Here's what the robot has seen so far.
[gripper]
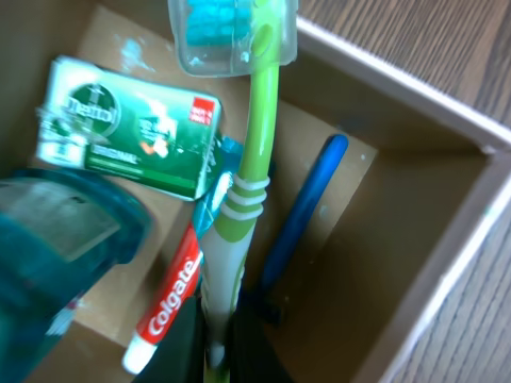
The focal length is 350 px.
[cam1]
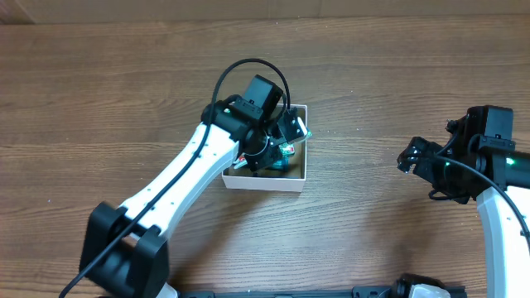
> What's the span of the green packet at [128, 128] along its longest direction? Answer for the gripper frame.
3.5 in
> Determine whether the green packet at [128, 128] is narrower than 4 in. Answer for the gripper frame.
yes
